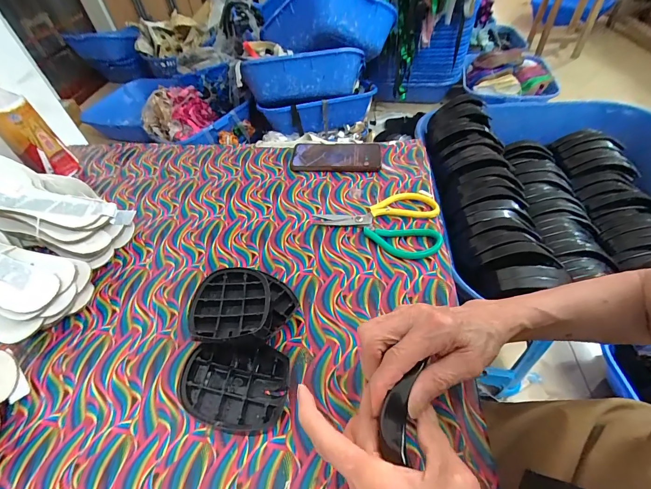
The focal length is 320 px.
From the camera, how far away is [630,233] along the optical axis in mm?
614

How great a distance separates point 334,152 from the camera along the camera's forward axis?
60.9cm

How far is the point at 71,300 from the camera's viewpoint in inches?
16.11

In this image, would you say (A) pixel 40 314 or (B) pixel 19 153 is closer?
(A) pixel 40 314

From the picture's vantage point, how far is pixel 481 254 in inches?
19.52

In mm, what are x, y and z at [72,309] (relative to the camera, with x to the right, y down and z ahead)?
(-327, 83, 413)

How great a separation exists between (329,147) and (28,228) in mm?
493

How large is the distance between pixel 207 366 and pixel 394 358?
21.3 cm

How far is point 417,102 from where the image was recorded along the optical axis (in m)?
2.303

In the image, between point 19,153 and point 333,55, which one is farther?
point 333,55

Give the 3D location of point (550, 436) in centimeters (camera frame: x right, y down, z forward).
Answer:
(25.3, 21.6, 36.0)

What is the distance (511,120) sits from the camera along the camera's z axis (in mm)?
838

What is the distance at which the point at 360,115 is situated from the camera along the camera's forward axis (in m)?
1.769

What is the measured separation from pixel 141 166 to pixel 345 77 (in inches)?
52.52

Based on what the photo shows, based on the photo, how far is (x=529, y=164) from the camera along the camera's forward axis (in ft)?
2.541

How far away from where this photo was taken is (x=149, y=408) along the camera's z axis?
0.336m

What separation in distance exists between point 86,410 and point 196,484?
0.152 metres

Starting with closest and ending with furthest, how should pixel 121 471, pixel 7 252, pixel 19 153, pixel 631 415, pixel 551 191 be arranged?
pixel 121 471, pixel 631 415, pixel 7 252, pixel 19 153, pixel 551 191

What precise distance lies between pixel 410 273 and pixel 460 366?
0.187m

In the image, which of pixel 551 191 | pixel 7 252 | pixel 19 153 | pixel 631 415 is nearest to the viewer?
pixel 631 415

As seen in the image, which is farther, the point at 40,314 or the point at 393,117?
the point at 393,117

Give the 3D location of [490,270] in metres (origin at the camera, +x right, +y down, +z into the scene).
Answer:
(0.244, 0.038, 0.475)
